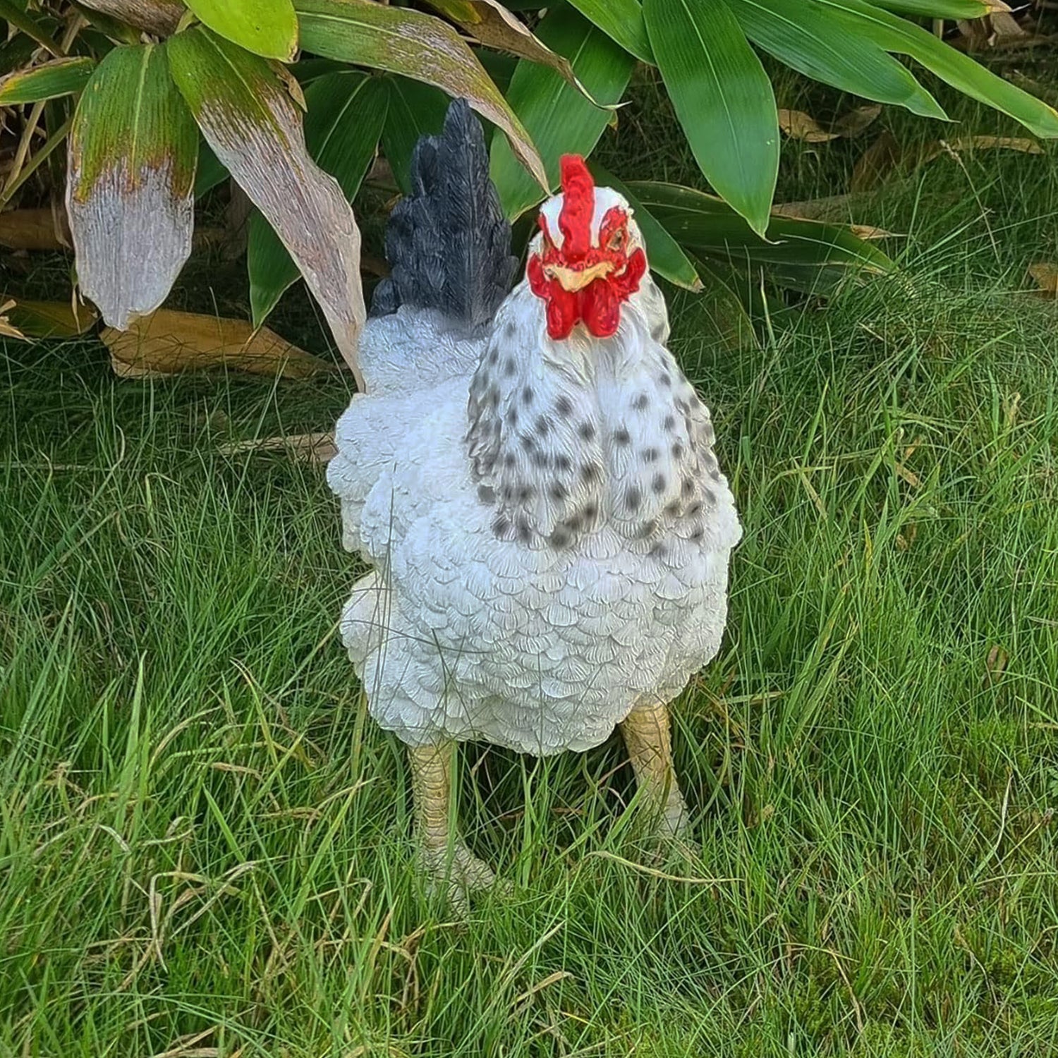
Of the chicken figurine and the dried brown leaf @ column 203, row 347, which sits deeper in the scene?
[A] the chicken figurine [B] the dried brown leaf
[B] the dried brown leaf
What's the camera's distance to the surface at column 764, row 420?
[A] 86 cm [B] 121 cm
[B] 121 cm
How far is the long pointed leaf @ column 274, row 168 from where the picture was taken?
[A] 96 cm [B] 203 cm
[A] 96 cm
Find which of the surface at column 398, row 685 and the surface at column 853, row 535 lies farther from the camera.
[A] the surface at column 853, row 535 [B] the surface at column 398, row 685
[A] the surface at column 853, row 535
What's the depth of the surface at column 758, row 727 in this frame?
[A] 66 cm [B] 106 cm [C] 41 cm
[B] 106 cm
Compute the norm of the vector from the surface at column 764, row 420 to the dried brown leaf @ column 203, row 347.
[A] 73 cm [B] 35 cm
[B] 35 cm
